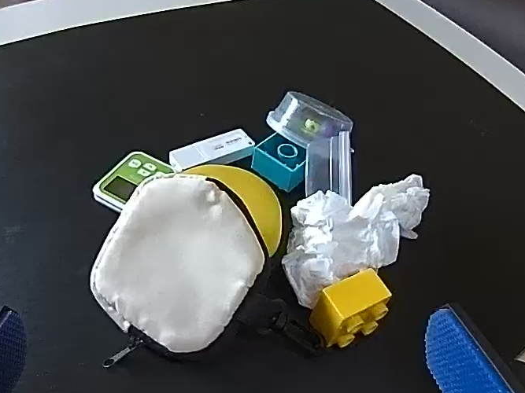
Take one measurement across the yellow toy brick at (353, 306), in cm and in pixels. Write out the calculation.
Real size ≈ 4.2 cm
Opposite edges: (313, 328), (388, 288)
Apparent size = √((388 − 313)² + (328 − 288)²) = 85 px
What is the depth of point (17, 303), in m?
0.23
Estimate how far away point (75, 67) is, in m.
0.40
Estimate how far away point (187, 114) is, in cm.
36.2
